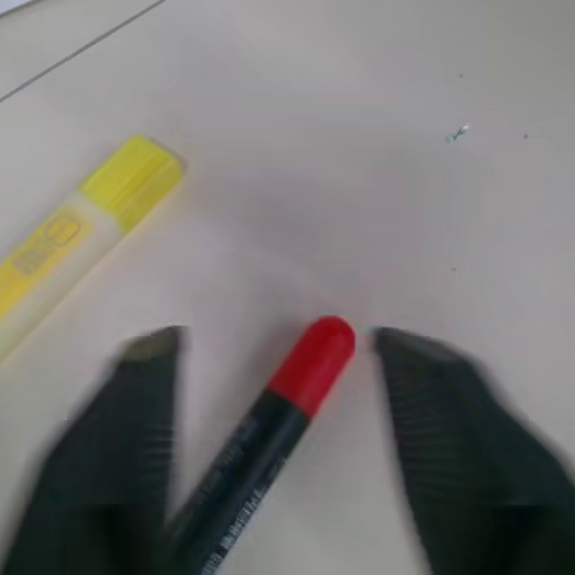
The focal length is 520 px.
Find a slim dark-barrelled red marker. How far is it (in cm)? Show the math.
Position in the image: (269, 428)
Edges: (218, 453), (270, 487)
Size in pixels = √((270 − 218)² + (487 − 453)²) = 62 px
Physical size ≈ 1.7 cm
Distance from the camera = focal length × physical size ÷ size in pixels = 520 × 1.7 ÷ 62 = 14.3 cm
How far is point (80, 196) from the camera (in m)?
0.191
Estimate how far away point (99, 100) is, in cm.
22.4
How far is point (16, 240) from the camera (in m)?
0.196
